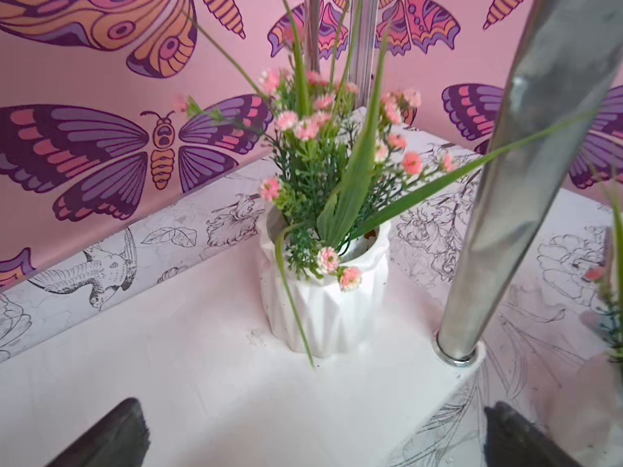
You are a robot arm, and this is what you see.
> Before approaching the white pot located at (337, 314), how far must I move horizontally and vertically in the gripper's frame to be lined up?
12 mm to the right, 47 mm down.
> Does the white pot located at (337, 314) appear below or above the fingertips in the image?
Above.
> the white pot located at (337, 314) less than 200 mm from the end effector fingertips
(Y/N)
Y.
